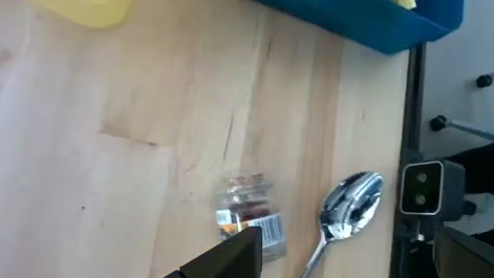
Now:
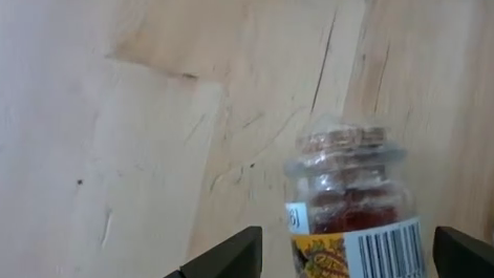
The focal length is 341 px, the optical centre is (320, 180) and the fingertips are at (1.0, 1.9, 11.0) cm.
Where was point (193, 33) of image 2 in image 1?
[153, 120]
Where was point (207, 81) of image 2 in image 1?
[163, 147]
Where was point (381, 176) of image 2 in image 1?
[262, 195]
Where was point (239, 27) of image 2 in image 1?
[180, 117]
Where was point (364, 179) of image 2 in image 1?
[255, 197]
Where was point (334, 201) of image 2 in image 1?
[240, 208]
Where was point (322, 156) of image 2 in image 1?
[234, 188]
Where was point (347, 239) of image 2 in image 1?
[249, 224]
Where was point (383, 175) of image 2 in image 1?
[263, 195]
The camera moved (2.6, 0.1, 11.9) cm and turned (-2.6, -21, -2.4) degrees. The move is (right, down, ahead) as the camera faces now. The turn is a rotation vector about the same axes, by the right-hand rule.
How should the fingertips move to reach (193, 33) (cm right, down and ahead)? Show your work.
Same point in image 1: (153, 120)
Lens distortion: small
With the camera's turn undone = (153, 120) rotated by (2.6, 21, 2.4) degrees = (291, 107)
Shift in x = 291 - 193 = 98 px
Pixels from centre = 291 - 320 = -29 px
Depth = (focal length * move right - pixels from centre * move ahead) / shift = (341 * 2.6 - (-29) * 11.9) / 98 = (886.6 - (-345.1)) / 98 = 1231.7 / 98 = 12.6 cm
Right of the camera = (x - centre x) * depth / focal length = (193 - 320) * 12.6 / 341 = -4.7 cm
Down from the camera = (y - centre y) * depth / focal length = (33 - 180) * 12.6 / 341 = -5.4 cm
From the fingertips = (right, down, depth) - fingertips = (-4.7, -5.4, 12.6) - (1.0, 1.9, 11.0) = (-5.7, -7.3, 1.6) cm
Between the fingers? no
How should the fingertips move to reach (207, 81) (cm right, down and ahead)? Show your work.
Same point in image 1: (163, 147)
Lens distortion: small
With the camera's turn undone = (163, 147) rotated by (2.6, 21, 2.4) degrees = (299, 131)
Shift in x = 299 - 207 = 92 px
Pixels from centre = 299 - 320 = -21 px
Depth = (focal length * move right - pixels from centre * move ahead) / shift = (341 * 2.6 - (-21) * 11.9) / 92 = (886.6 - (-249.9)) / 92 = 1136.5 / 92 = 12.4 cm
Right of the camera = (x - centre x) * depth / focal length = (207 - 320) * 12.4 / 341 = -4.1 cm
Down from the camera = (y - centre y) * depth / focal length = (81 - 180) * 12.4 / 341 = -3.6 cm
From the fingertips = (right, down, depth) - fingertips = (-4.1, -3.6, 12.4) - (1.0, 1.9, 11.0) = (-5.1, -5.5, 1.4) cm
Between the fingers? no
